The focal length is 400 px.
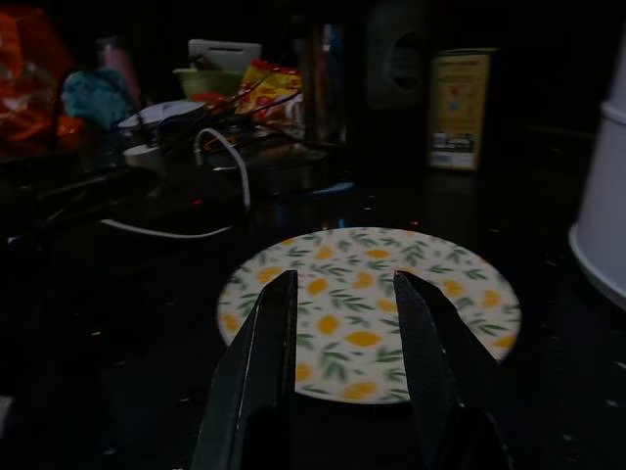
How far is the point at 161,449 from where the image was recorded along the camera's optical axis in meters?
0.176

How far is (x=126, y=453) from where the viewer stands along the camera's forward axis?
176 mm

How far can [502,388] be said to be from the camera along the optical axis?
0.068m

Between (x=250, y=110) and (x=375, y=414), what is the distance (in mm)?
679

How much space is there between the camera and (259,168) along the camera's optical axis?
46.8 centimetres

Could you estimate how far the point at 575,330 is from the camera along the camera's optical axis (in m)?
0.232

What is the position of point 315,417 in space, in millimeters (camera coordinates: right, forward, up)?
(1, 184, -88)

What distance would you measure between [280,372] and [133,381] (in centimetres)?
18.3

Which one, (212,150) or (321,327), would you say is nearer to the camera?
(321,327)

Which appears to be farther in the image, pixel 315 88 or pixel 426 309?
pixel 315 88

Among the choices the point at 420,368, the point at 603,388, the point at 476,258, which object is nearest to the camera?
the point at 420,368

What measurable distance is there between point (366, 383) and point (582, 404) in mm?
103

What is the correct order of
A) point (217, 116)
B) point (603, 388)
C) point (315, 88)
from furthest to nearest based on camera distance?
1. point (217, 116)
2. point (315, 88)
3. point (603, 388)

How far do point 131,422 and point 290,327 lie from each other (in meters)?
0.158

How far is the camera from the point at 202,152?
533 mm

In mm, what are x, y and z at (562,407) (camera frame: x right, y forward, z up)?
(119, 187, -86)

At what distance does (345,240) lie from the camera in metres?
0.336

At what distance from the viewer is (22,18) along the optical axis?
84.8cm

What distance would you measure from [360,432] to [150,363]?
0.419ft

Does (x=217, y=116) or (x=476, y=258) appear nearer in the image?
(x=476, y=258)

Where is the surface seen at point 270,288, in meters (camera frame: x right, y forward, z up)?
(-0.010, 0.093, -0.014)

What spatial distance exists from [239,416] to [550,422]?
0.586 feet

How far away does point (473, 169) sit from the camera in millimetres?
492
